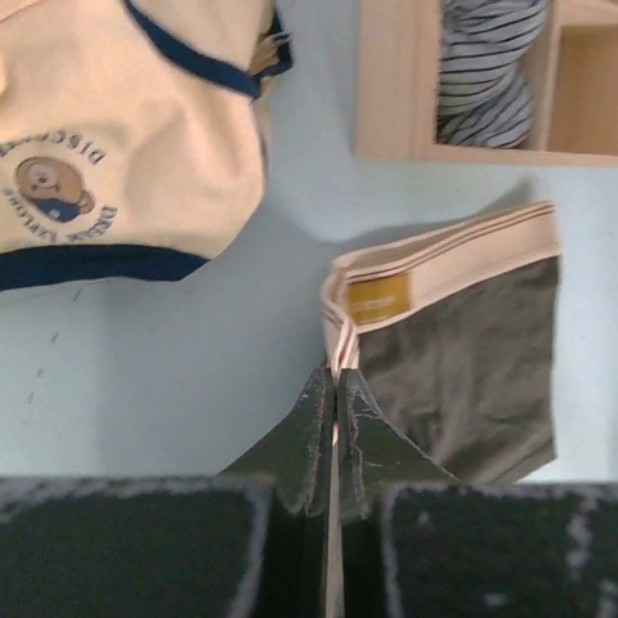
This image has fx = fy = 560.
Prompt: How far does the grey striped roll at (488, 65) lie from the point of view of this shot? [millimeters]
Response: 239

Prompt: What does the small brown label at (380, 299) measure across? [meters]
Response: 0.022

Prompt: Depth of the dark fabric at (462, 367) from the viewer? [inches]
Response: 13.6

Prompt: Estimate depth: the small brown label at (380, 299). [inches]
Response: 11.7

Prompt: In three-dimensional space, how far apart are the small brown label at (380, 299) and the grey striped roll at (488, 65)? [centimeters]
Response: 12.4

